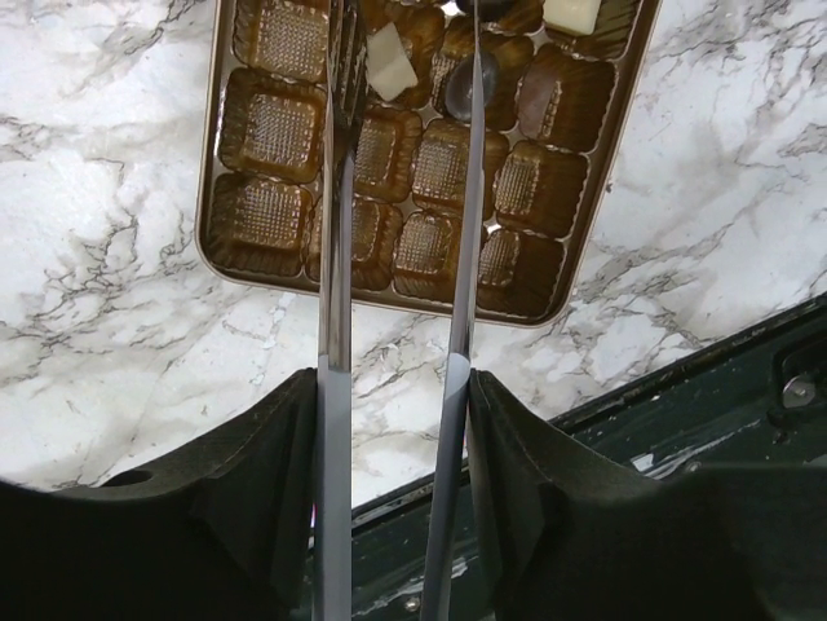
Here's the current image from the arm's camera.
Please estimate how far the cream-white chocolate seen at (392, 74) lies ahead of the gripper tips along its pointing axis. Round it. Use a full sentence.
The axial distance from the jaws to the cream-white chocolate seen at (392, 74) is 15 cm.
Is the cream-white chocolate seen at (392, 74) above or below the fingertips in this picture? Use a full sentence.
The cream-white chocolate seen at (392, 74) appears above the fingertips in the picture.
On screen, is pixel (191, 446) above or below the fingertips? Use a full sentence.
Pixel (191, 446) appears below the fingertips in the picture.
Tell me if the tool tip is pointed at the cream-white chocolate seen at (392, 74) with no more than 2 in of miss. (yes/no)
yes
